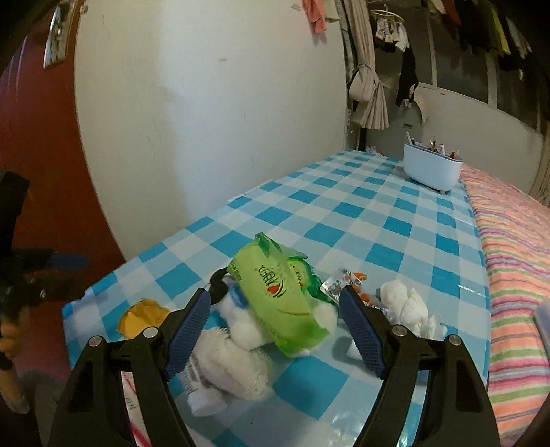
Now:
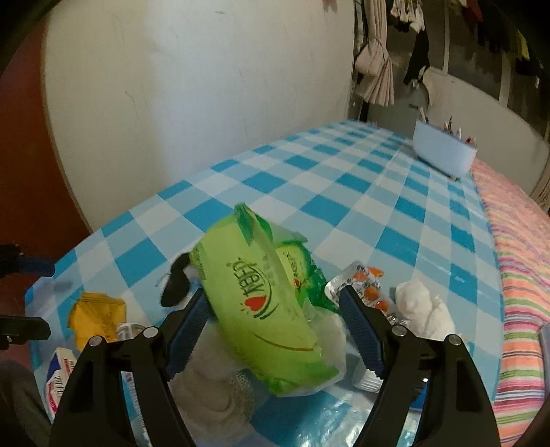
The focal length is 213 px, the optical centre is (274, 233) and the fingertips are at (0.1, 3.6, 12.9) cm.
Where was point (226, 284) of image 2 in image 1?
[255, 280]
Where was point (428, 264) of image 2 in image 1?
[411, 269]
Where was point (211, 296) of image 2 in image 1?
[244, 289]
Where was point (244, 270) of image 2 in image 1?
[265, 272]
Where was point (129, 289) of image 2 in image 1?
[171, 300]
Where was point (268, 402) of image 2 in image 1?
[285, 371]
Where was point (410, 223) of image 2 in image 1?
[397, 238]
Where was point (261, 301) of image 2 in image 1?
[277, 287]
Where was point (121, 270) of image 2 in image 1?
[162, 287]
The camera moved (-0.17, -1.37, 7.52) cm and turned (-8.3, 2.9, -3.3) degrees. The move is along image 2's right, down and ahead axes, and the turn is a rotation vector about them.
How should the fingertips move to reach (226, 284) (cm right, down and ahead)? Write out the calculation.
In image 1: (255, 280)
Lens distortion: small
Corrected for the turn = (255, 280) rotated by (8.3, -2.9, 3.3) degrees = (243, 247)
Parallax in y = 247 − 284 = -37 px
Pixels from centre = 247 − 233 = 14 px
Depth = (focal length × move down − pixels from centre × move ahead) / parallax = (213 × (-1.37) − 14 × 7.52) / (-37) = (-291.81 − 105.28) / (-37) = -397.09 / (-37) = 10.7 cm
Right of the camera ≈ -2.5 cm
Down from the camera ≈ 2.7 cm
Offset = (right, down, depth) − fingertips = (-2.5, 2.7, 10.7) − (0.1, 3.6, 12.9) = (-2.6, -0.9, -2.2) cm
Between the fingers? maybe
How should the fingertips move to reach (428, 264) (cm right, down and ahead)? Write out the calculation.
In image 1: (411, 269)
Lens distortion: too large to triangulate
Depth ≈ 21.9 cm
Right of the camera ≈ 19.8 cm
Down from the camera ≈ 4.0 cm
Offset = (right, down, depth) − fingertips = (19.8, 4.0, 21.9) − (0.1, 3.6, 12.9) = (19.7, 0.4, 9.0) cm
Between the fingers? no
